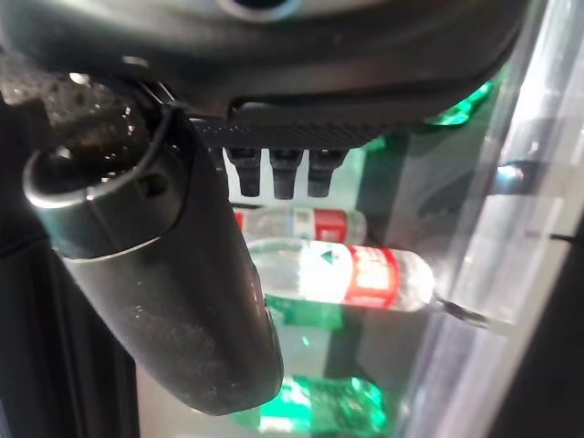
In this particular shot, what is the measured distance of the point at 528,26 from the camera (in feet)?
0.88

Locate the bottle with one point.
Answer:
[347, 275]

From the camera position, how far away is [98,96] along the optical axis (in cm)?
4.1

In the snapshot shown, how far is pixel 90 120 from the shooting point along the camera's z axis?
42 mm

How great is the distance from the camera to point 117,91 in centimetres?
4.1

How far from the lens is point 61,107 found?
41 millimetres

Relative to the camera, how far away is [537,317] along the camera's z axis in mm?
290

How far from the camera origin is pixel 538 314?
0.29m
